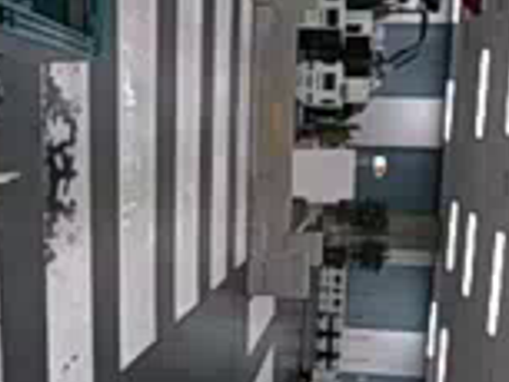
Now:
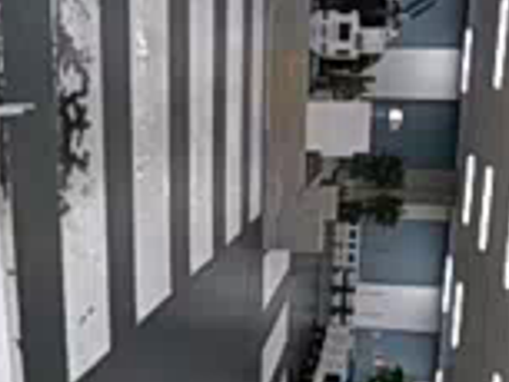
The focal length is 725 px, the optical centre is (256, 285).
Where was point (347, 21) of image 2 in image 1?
[332, 71]
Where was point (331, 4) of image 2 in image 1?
[316, 55]
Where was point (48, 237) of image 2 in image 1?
[32, 286]
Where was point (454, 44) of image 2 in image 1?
[436, 95]
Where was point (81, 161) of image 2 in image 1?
[67, 209]
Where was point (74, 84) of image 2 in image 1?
[62, 134]
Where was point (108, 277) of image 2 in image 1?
[92, 324]
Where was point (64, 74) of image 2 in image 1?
[52, 125]
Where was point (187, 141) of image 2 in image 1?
[174, 188]
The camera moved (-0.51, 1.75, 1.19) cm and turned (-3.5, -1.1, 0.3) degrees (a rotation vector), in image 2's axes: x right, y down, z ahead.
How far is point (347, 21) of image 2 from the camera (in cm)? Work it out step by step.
In image 1: (332, 71)
Lens distortion: small
Corrected for the turn = (332, 71) rotated by (3.5, 1.1, -0.3) degrees = (347, 21)
Disparity in x = 347 - 347 = 0 px, too small to triangulate
Depth by eye ≈ 848.6 cm
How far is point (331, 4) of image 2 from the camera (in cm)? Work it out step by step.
In image 1: (316, 55)
Lens distortion: small
Corrected for the turn = (316, 55) rotated by (3.5, 1.1, -0.3) degrees = (330, 4)
Disparity in x = 330 - 331 = -1 px, too small to triangulate
Depth by eye ≈ 850.9 cm
